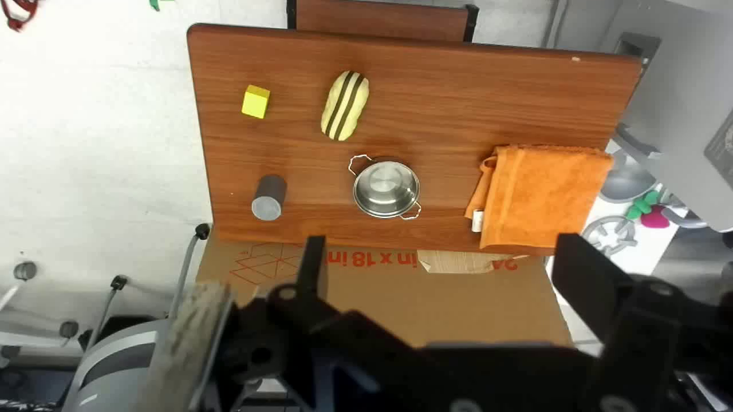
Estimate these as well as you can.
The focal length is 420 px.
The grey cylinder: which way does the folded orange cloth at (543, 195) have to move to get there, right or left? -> left
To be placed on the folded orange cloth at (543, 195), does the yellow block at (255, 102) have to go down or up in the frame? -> down
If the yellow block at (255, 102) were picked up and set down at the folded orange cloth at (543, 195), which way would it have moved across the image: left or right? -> right
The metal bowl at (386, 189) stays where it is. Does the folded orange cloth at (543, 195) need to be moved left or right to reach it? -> left
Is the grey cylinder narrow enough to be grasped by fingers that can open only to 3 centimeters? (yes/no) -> no
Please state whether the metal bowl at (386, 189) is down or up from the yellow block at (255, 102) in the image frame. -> down
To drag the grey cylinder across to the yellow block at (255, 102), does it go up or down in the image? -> up
